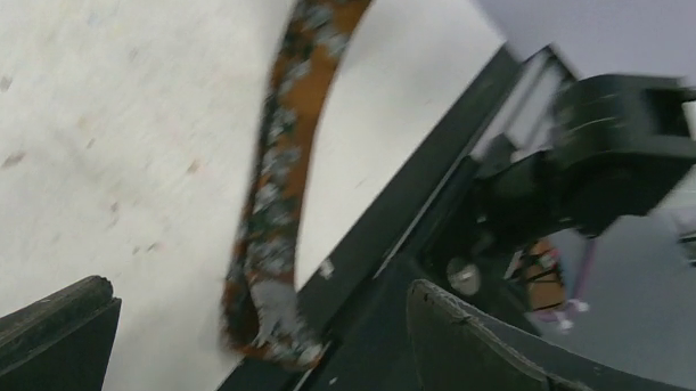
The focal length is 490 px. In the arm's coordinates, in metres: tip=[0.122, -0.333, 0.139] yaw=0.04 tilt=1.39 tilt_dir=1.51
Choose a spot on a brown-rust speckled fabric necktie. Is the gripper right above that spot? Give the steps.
Brown-rust speckled fabric necktie: pixel (265, 333)
Going straight down, the gripper lands at: (146, 364)
Error right in the picture: about 0.058 m
Error up in the picture: about 0.021 m
Picture right, in the arm's axes = (cos(yaw), sin(yaw)) = (cos(0.04), sin(0.04)) = (0.999, 0.040)
Picture up, in the arm's axes = (-sin(yaw), cos(yaw)) = (-0.040, 0.999)
Move = error right * picture right + error up * picture up = 0.058 * (0.999, 0.040) + 0.021 * (-0.040, 0.999) = (0.057, 0.023) m
Goal = tip + move = (0.122, -0.333) + (0.057, 0.023) = (0.179, -0.310) m
Length of the move = sqrt(0.057^2 + 0.023^2) = 0.061 m
Lined up (within 0.02 m)? 0.061 >= 0.02, so no
